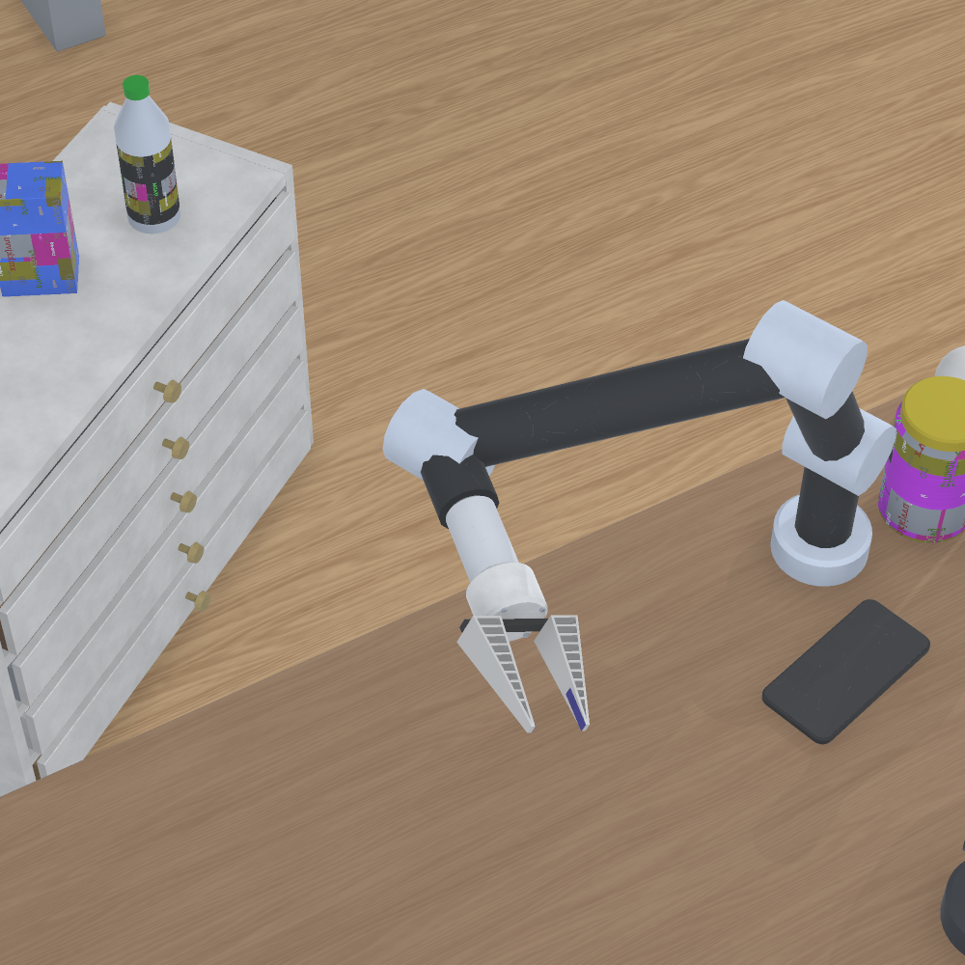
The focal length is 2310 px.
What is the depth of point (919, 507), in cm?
203.7
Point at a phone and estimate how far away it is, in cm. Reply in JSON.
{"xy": [845, 671], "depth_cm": 197.4}
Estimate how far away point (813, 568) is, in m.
2.023
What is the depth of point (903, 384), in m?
3.345
